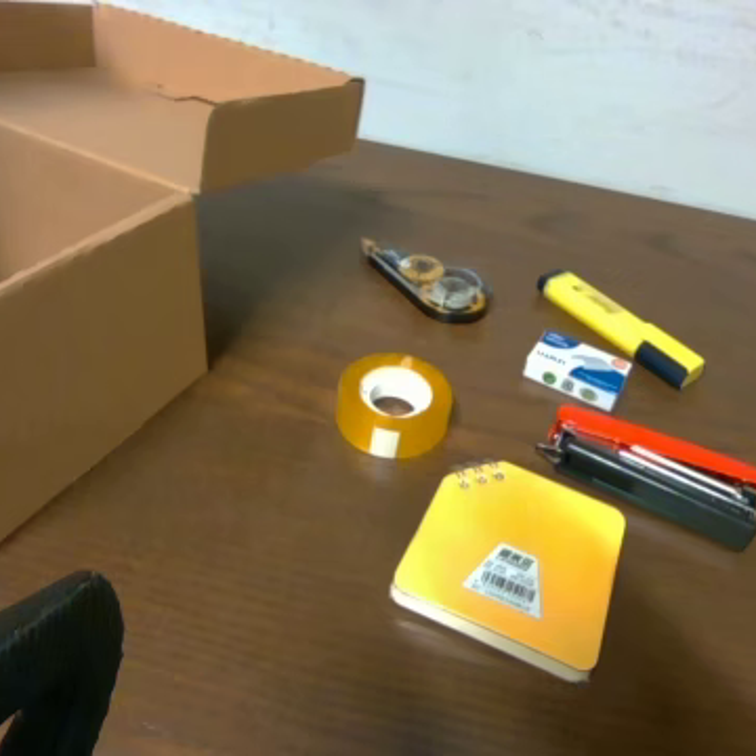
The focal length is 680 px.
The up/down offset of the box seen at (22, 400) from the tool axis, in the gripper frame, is 37 mm down.
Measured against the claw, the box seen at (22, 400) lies left.
